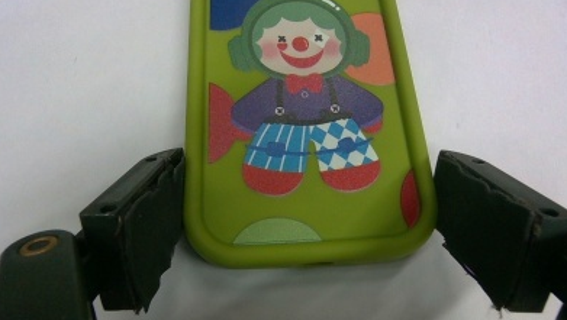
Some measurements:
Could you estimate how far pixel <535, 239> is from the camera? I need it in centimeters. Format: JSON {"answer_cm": 5.8}
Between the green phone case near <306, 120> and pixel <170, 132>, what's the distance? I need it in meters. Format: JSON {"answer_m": 0.049}
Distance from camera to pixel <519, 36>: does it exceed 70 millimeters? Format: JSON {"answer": true}
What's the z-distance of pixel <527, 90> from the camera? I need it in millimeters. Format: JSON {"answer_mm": 119}
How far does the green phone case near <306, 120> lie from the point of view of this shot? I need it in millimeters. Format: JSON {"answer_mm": 93}
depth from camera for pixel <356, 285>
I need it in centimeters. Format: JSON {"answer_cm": 9.7}
